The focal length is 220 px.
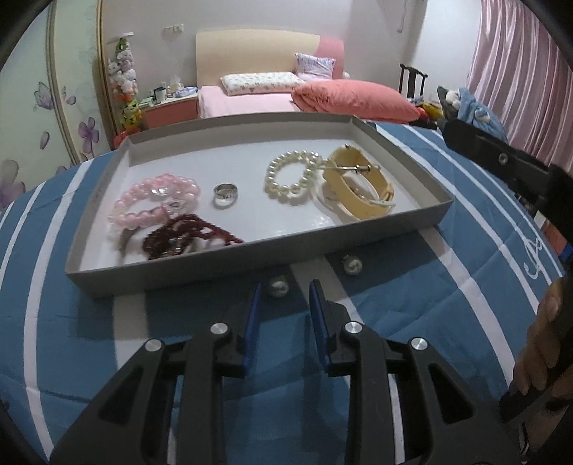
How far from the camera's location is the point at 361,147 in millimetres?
284

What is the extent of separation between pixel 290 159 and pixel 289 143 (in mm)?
48

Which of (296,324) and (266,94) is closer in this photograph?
(296,324)

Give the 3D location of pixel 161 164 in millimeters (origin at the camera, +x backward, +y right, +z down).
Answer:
(-221, -147, -82)

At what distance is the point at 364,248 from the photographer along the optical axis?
16.4 cm

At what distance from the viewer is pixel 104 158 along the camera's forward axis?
0.772 feet

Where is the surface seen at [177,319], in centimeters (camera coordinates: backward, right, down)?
(-11.5, -6.6, 5.3)

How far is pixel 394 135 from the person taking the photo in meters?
0.354

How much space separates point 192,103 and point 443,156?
5.647 ft

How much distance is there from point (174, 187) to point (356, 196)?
0.159 m

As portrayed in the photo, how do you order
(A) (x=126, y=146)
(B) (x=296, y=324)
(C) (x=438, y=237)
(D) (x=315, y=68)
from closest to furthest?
1. (B) (x=296, y=324)
2. (C) (x=438, y=237)
3. (A) (x=126, y=146)
4. (D) (x=315, y=68)

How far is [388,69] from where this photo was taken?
78.51 inches

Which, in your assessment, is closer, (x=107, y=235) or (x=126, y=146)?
(x=107, y=235)

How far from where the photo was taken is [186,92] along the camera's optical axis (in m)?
1.382

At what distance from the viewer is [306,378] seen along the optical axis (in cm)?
10.1

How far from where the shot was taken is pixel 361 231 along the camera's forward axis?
142mm

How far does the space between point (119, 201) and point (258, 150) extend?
0.166m
